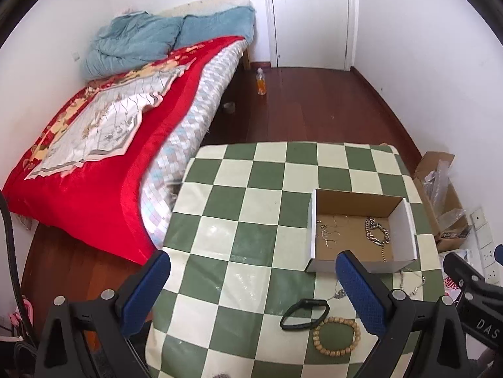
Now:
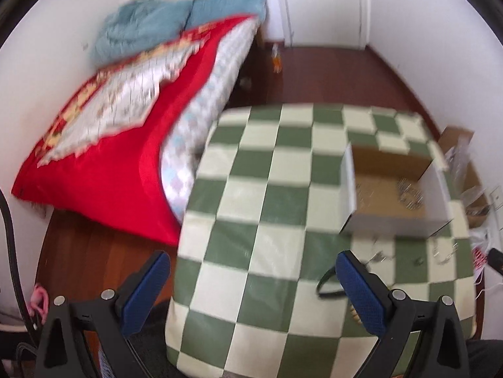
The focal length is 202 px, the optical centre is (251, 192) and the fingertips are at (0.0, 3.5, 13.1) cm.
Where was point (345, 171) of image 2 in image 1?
[310, 215]
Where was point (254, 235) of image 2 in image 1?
[224, 271]
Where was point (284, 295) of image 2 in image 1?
[251, 327]
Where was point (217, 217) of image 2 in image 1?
[191, 252]
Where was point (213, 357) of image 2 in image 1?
[188, 377]
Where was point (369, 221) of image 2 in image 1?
[330, 263]
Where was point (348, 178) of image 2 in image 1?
[312, 223]
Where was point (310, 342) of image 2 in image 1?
[275, 368]
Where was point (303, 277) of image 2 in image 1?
[268, 312]
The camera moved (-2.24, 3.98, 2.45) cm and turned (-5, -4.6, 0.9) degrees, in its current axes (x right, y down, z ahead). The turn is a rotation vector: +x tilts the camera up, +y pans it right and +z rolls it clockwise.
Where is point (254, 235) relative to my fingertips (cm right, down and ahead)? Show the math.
Same point in image 1: (224, 271)
Lens distortion: too large to triangulate
Depth: about 31.9 cm
Right of the camera = (x - centre x) * depth / focal length = (254 - 251) * 31.9 / 202 = 0.5 cm
Down from the camera = (y - centre y) * depth / focal length = (235 - 192) * 31.9 / 202 = 6.8 cm
From the fingertips = (right, down, depth) - fingertips = (0.5, 6.8, 31.9) - (0.0, 3.5, 13.1) = (0.5, 3.3, 18.8) cm
Between the fingers? no
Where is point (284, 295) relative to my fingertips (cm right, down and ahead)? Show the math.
Same point in image 1: (251, 327)
Lens distortion: too large to triangulate
Depth: about 26.1 cm
Right of the camera: about 4.7 cm
Down from the camera: about 14.7 cm
From the fingertips = (right, down, depth) - fingertips = (4.7, 14.7, 26.1) - (0.0, 3.5, 13.1) = (4.7, 11.2, 13.0) cm
Between the fingers? no
